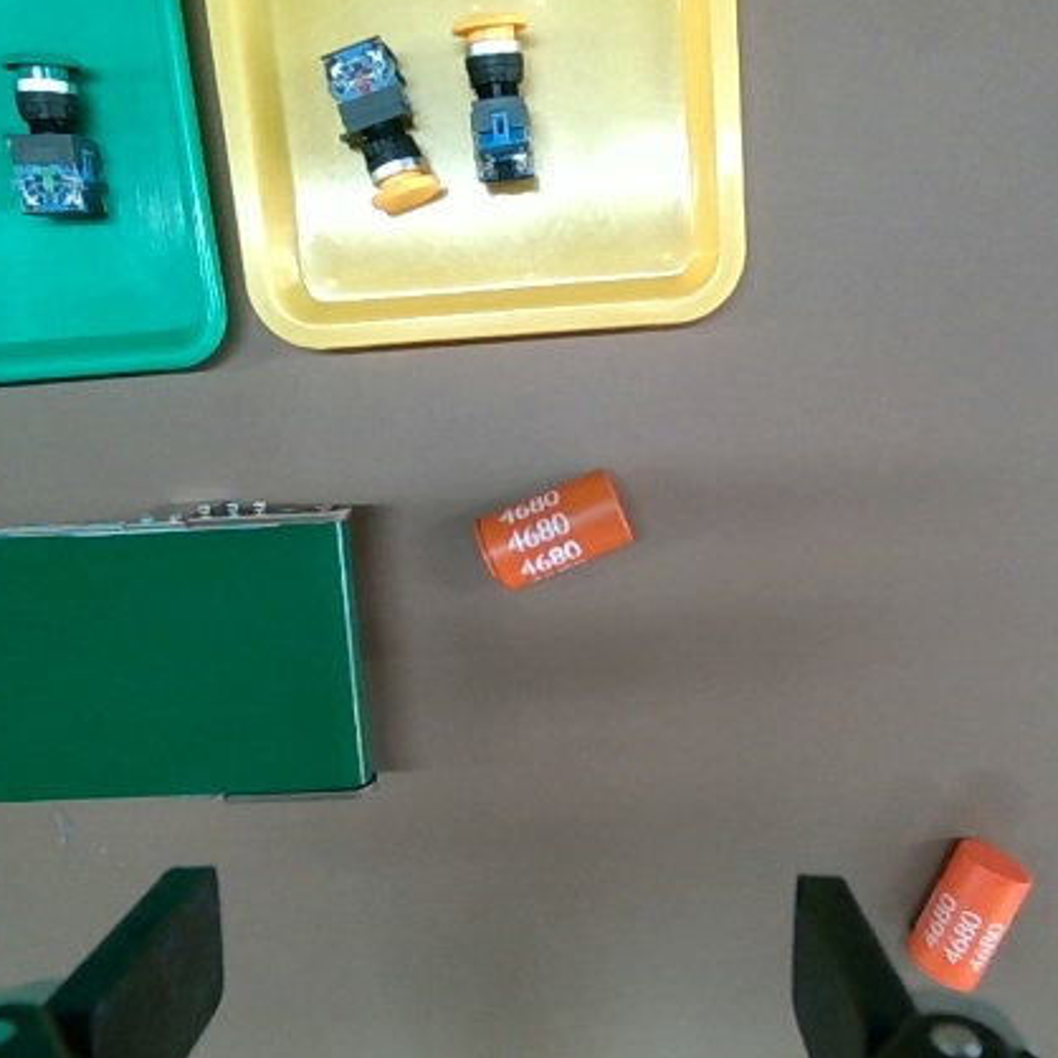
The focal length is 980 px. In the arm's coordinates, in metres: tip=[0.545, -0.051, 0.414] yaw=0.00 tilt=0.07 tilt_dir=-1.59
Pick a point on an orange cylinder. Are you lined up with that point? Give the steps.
Orange cylinder: at (570, 525)
Spot straight below the gripper: (555, 520)
Offset right in the picture: about 0.008 m
Offset up in the picture: about -0.003 m
Picture right, in the arm's axes = (cos(yaw), sin(yaw)) = (cos(0.00), sin(0.00)) = (1.000, 0.000)
Picture up, in the arm's axes = (-sin(yaw), cos(yaw)) = (0.000, 1.000)
Move = offset right * picture right + offset up * picture up = 0.008 * (1.000, 0.000) + (-0.003) * (0.000, 1.000) = (0.008, -0.003) m
Goal = tip + move = (0.545, -0.051) + (0.008, -0.003) = (0.553, -0.054) m
Distance to move = sqrt(0.008^2 + (-0.003)^2) = 0.009 m
Lined up (within 0.02 m)? 0.009 < 0.02, so yes
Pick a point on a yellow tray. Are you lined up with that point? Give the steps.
Yellow tray: at (628, 236)
Spot straight below the gripper: (555, 520)
Offset right in the picture: about 0.042 m
Offset up in the picture: about 0.153 m
Picture right, in the arm's axes = (cos(yaw), sin(yaw)) = (cos(0.00), sin(0.00)) = (1.000, 0.000)
Picture up, in the arm's axes = (-sin(yaw), cos(yaw)) = (0.000, 1.000)
Move = offset right * picture right + offset up * picture up = 0.042 * (1.000, 0.000) + 0.153 * (0.000, 1.000) = (0.042, 0.153) m
Goal = tip + move = (0.545, -0.051) + (0.042, 0.153) = (0.587, 0.102) m
Distance to move = sqrt(0.042^2 + 0.153^2) = 0.159 m
Lined up (within 0.02 m)? 0.159 >= 0.02, so no
